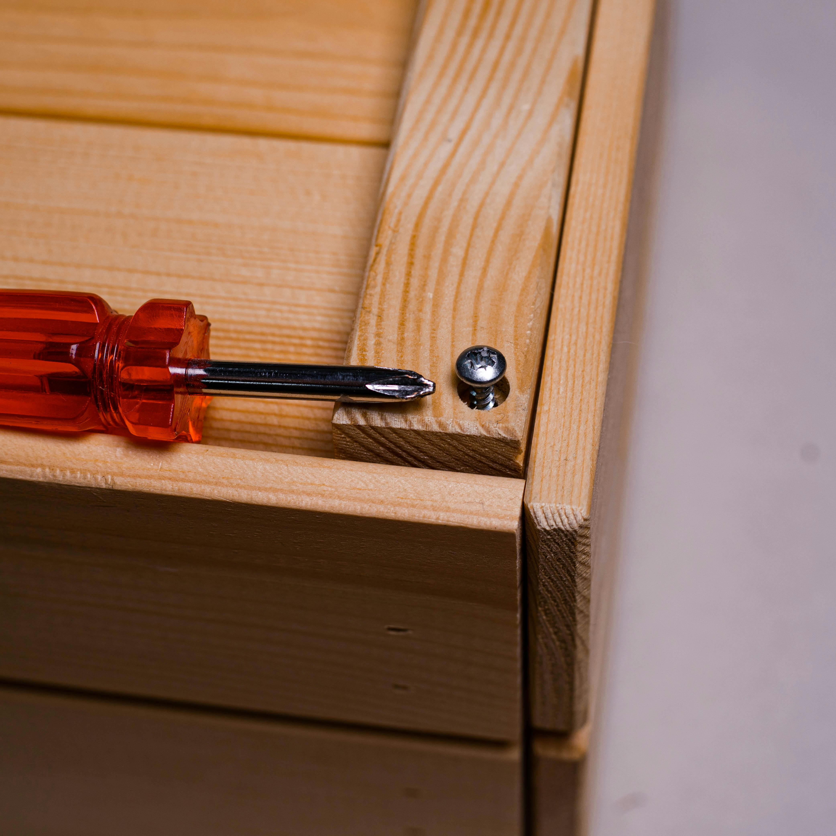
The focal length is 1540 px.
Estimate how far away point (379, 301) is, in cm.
29.2
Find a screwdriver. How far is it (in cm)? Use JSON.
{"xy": [106, 364], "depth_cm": 27.4}
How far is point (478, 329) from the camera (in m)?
0.287
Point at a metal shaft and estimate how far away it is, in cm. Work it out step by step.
Pixel: (305, 382)
Edge pixels: (187, 376), (435, 387)
Span in pixels = sqrt((435 - 187)^2 + (387 - 376)^2) = 248 px
Real span ≈ 4.4 cm
Distance from the camera = focal length * real span / span in pixels = 1540 * 4.4 / 248 = 27.3 cm
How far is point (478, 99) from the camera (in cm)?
31.8
